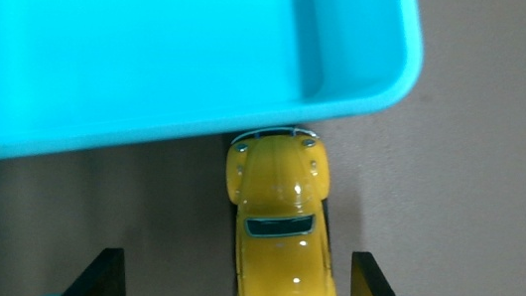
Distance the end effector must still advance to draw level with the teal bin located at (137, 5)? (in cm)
That'd be 3.1 centimeters.
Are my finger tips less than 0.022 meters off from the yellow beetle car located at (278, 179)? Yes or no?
no
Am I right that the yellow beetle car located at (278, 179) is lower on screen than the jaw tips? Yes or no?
No.
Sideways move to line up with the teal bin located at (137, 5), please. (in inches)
Roughly 2.0 inches left.
